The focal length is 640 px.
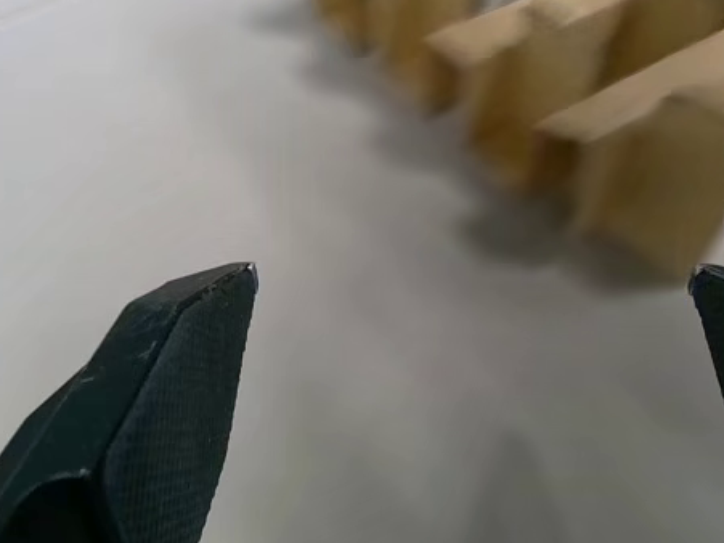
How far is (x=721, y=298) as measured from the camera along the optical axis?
9.0cm

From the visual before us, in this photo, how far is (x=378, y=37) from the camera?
207 millimetres

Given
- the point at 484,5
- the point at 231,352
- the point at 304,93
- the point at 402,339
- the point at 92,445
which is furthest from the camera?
the point at 304,93

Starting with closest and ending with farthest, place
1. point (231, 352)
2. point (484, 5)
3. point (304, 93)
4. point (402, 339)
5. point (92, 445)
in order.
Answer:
point (92, 445) < point (231, 352) < point (402, 339) < point (484, 5) < point (304, 93)

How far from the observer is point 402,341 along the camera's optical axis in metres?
0.146

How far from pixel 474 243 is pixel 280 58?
0.113 meters

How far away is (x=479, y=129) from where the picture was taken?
18.1 cm

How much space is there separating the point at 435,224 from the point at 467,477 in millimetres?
74

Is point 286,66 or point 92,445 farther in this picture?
point 286,66

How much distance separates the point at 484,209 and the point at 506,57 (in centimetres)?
4.2

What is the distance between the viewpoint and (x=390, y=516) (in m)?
0.116

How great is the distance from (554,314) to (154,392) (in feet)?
0.341

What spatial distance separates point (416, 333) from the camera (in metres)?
0.148

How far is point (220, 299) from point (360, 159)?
0.113m

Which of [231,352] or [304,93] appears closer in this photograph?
[231,352]

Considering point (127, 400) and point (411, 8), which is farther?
point (411, 8)

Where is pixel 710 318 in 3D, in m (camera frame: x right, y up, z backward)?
(0.054, -0.007, -0.094)

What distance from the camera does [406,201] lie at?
0.180m

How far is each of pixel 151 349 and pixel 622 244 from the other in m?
0.129

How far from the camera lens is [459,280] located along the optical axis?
159 mm

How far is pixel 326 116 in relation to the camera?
209 millimetres

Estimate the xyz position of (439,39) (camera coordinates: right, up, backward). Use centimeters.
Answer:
(2.1, 6.5, -17.2)

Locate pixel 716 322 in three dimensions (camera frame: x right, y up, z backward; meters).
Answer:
(0.054, -0.008, -0.092)
